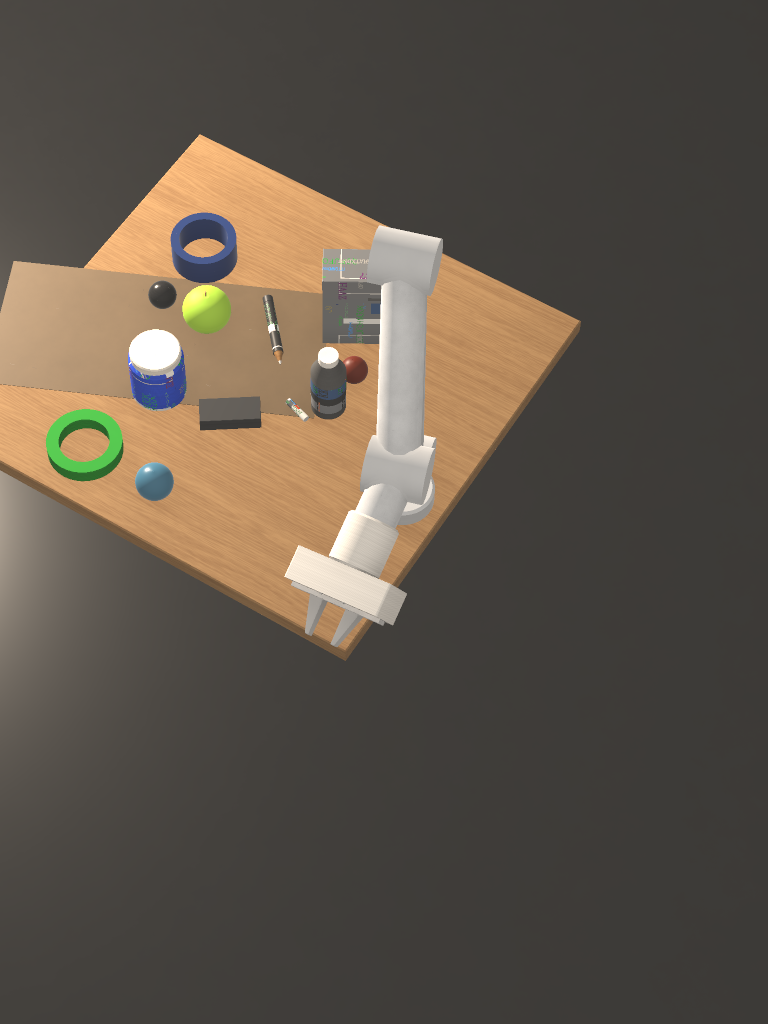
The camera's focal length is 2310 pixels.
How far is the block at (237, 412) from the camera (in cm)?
344.6
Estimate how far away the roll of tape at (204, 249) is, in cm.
375.0
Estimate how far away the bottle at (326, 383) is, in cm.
339.7
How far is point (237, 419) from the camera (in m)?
3.46
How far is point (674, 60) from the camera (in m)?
4.74
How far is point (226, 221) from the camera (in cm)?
362.6
